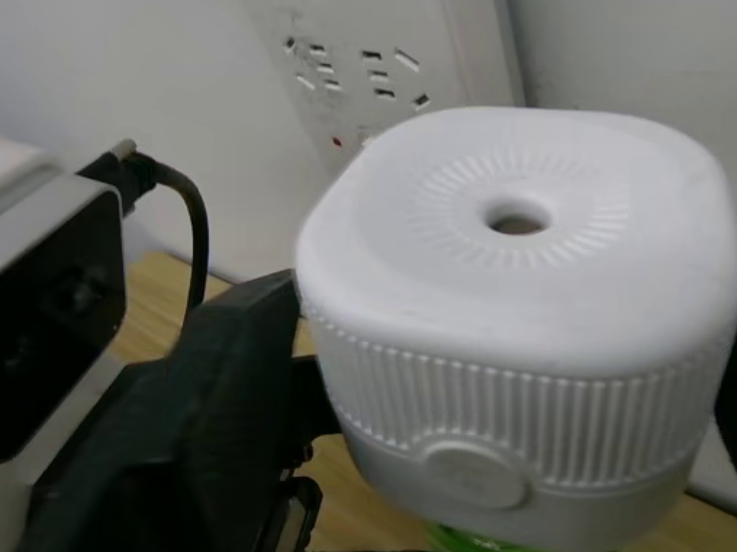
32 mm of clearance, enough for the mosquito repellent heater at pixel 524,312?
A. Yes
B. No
B.
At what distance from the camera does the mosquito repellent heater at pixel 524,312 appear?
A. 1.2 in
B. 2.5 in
B.
